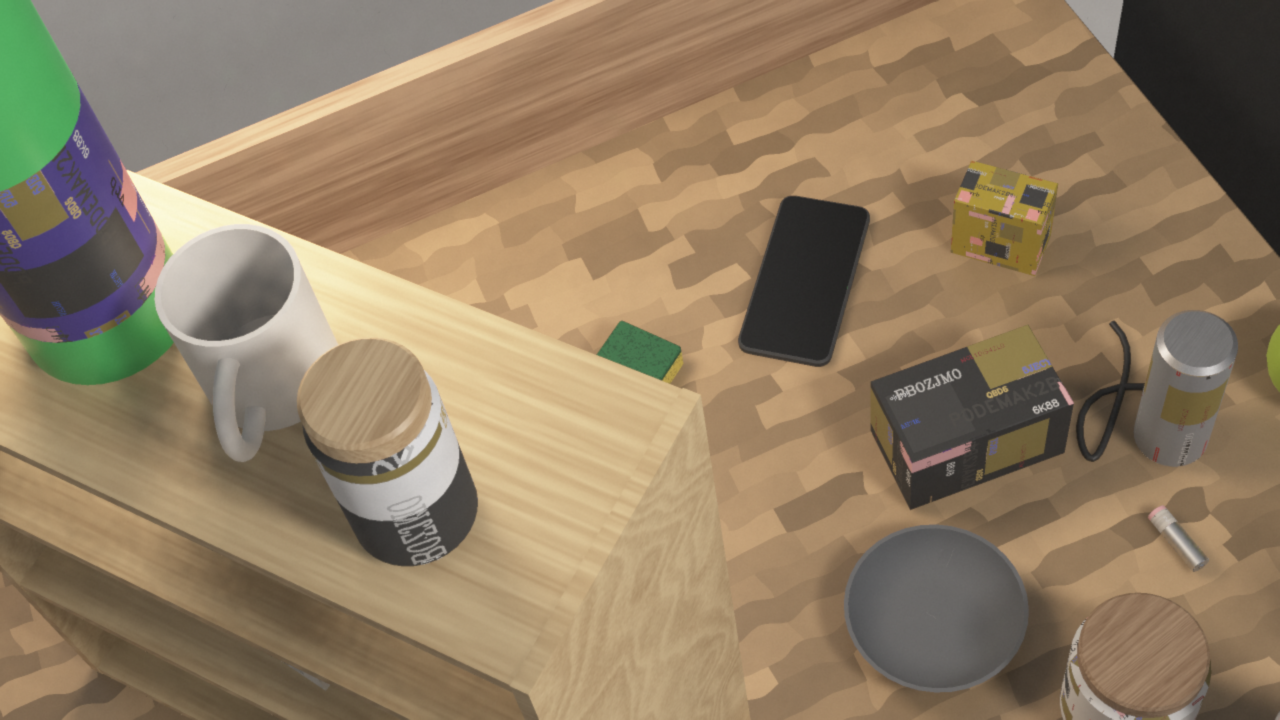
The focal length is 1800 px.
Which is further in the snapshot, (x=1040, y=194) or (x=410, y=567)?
(x=1040, y=194)

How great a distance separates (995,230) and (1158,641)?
0.375m

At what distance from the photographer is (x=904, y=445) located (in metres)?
1.257

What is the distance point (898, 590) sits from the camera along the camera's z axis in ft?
4.181

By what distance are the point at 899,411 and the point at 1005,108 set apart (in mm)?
356

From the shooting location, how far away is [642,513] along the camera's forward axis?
850 millimetres

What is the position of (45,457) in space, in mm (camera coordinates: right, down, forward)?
(-294, 48, 889)

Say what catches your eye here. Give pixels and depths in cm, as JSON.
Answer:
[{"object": "jar", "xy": [1136, 662], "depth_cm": 112.7}, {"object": "phone", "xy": [804, 281], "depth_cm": 141.8}]

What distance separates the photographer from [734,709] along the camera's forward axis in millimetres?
1175

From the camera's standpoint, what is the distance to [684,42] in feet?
4.830

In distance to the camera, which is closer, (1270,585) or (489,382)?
(489,382)

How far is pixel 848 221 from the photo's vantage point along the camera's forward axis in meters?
1.445

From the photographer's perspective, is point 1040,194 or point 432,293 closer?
point 432,293

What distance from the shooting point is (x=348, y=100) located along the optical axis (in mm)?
1368

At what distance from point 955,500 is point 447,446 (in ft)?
2.032

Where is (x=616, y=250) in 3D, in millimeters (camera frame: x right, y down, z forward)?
(-19, -89, 1464)

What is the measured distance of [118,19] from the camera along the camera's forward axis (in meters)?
2.782

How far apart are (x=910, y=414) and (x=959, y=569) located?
0.116m
